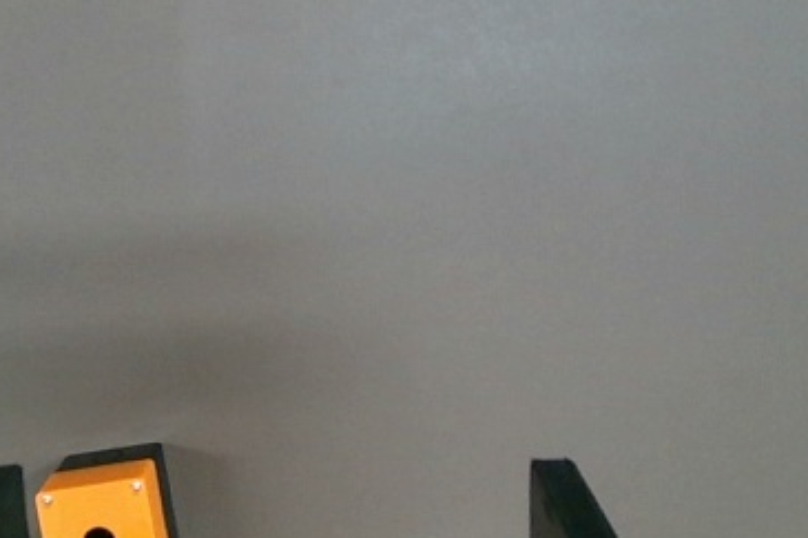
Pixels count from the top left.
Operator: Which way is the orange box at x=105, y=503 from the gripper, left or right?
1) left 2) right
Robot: 1) left
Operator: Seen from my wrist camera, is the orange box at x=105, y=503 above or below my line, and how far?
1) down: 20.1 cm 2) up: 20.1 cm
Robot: 1) down: 20.1 cm
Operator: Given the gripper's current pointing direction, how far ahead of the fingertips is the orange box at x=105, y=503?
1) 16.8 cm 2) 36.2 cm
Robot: 2) 36.2 cm
